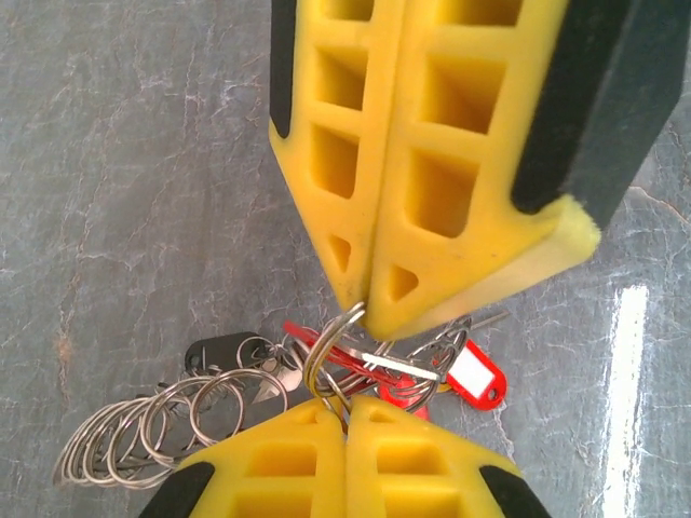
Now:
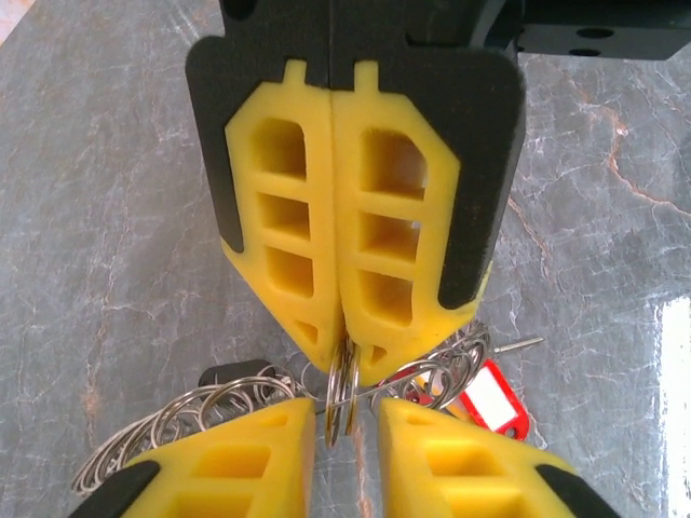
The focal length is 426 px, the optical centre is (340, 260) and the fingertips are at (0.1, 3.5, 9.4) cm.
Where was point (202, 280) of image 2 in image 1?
[182, 233]
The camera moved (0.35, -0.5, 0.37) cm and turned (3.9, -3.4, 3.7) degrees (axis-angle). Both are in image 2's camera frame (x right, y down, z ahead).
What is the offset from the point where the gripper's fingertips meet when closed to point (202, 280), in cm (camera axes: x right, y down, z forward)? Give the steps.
Same point in image 1: (182, 233)
Lens distortion: small
With the camera's turn undone = (182, 233) rotated by (-3.9, 3.4, -3.7) degrees = (210, 271)
Parallax in y = 271 - 280 = -9 px, too small to triangulate
Estimated depth: about 27.9 cm
Right of the camera = (x - centre x) * depth / focal length = (202 - 340) * 27.9 / 426 = -9.0 cm
Down from the camera = (y - centre y) * depth / focal length = (280 - 260) * 27.9 / 426 = 1.3 cm
Offset = (right, down, depth) - fingertips = (-9.0, 1.3, 27.9) - (0.1, 3.5, 9.4) = (-9.1, -2.2, 18.5) cm
Would closing now pinch that exact spot? no
